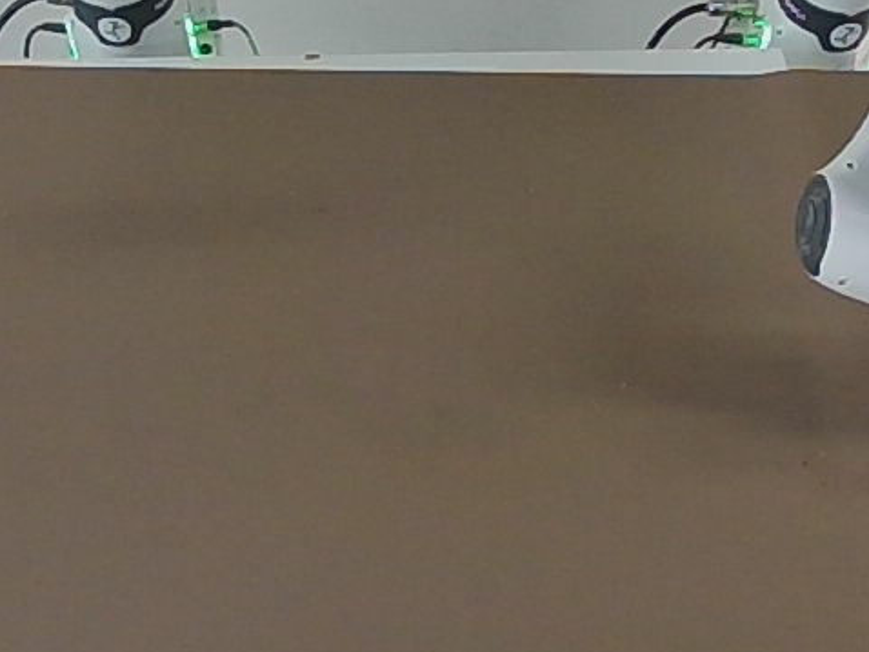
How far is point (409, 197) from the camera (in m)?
1.14
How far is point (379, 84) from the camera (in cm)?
122.9
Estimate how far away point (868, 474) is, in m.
0.96
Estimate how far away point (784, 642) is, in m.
0.88
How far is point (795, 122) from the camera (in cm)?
120.4
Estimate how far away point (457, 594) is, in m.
0.90
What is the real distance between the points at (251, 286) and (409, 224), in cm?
16.8
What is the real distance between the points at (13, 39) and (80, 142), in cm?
37.2
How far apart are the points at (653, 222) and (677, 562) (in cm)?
35.9
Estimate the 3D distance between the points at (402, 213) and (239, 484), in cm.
32.7
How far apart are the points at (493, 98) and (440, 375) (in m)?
0.35
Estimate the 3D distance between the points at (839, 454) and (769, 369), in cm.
9.9
